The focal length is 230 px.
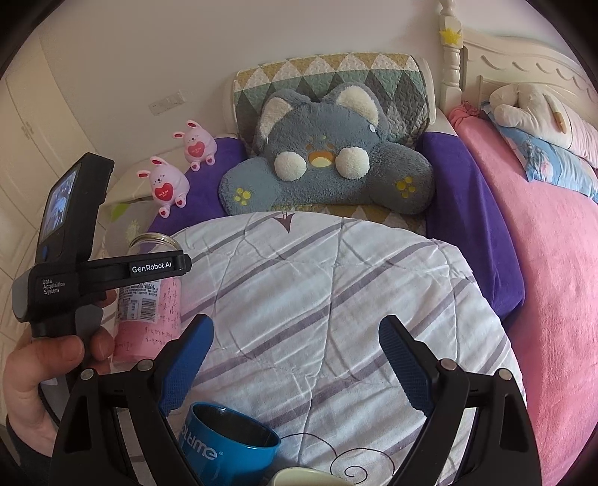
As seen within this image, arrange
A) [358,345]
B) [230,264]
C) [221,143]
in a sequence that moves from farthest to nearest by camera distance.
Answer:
[221,143] → [230,264] → [358,345]

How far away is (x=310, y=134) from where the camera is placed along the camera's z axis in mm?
585

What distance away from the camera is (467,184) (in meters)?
0.403

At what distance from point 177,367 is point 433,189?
613mm

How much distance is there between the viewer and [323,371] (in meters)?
0.159

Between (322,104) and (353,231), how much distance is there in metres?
0.526

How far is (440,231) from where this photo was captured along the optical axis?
44.9 cm

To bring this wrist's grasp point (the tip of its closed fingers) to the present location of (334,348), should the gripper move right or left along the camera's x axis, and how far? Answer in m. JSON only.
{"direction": "right", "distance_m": 0.030}

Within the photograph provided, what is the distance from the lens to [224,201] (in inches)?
26.84

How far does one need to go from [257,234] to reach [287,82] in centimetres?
66.6

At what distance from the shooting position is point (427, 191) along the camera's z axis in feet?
1.643

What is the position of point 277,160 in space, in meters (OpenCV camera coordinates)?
(-0.050, -0.282, 0.638)

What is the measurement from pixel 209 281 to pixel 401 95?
0.746 metres

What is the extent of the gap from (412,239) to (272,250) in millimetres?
143

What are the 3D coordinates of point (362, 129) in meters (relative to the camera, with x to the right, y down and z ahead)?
(0.190, -0.354, 0.557)

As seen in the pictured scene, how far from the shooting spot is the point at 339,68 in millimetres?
557

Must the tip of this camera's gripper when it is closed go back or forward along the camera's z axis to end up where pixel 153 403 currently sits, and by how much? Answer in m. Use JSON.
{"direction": "back", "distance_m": 0.079}

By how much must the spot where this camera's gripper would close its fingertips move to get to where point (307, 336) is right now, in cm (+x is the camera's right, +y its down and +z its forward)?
(0.9, 2.7, 4.8)

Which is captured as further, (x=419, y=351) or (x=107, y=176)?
(x=107, y=176)

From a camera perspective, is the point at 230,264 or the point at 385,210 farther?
the point at 385,210

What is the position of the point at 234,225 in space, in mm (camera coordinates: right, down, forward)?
(-71, -37, 268)

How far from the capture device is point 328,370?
0.158 m

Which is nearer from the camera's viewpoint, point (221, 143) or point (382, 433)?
point (382, 433)

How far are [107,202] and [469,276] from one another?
167.8 cm

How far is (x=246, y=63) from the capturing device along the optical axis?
70.2 cm

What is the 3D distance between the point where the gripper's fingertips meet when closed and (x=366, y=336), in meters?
0.069

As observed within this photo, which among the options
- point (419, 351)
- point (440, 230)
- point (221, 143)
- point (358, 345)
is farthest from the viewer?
point (221, 143)
